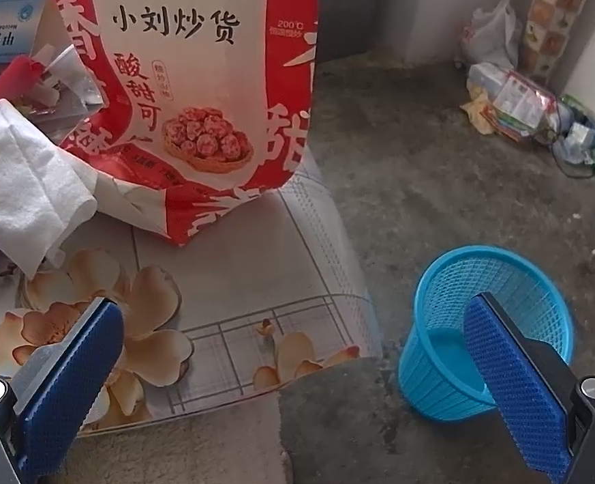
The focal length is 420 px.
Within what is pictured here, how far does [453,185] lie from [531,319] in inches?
19.26

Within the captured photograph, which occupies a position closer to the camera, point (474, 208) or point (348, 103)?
point (474, 208)

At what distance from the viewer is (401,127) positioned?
1138mm

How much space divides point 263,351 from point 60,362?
135 mm

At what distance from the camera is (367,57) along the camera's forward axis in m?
1.393

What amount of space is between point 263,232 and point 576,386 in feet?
0.670

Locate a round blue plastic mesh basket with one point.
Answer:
(449, 312)

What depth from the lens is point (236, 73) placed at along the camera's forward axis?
231 mm

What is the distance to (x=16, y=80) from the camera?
0.823ft

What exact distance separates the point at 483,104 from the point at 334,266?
3.897ft

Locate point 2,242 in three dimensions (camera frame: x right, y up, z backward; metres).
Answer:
(-0.169, -0.006, -0.199)

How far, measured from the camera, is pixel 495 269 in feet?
2.029

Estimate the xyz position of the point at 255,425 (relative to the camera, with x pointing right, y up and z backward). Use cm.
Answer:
(-2.3, -10.3, -22.0)

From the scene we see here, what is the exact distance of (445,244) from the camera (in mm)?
883

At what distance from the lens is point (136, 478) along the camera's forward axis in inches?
7.06

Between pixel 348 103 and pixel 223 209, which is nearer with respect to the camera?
pixel 223 209

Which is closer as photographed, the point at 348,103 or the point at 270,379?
the point at 270,379

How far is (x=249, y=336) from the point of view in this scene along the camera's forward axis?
21.2 cm
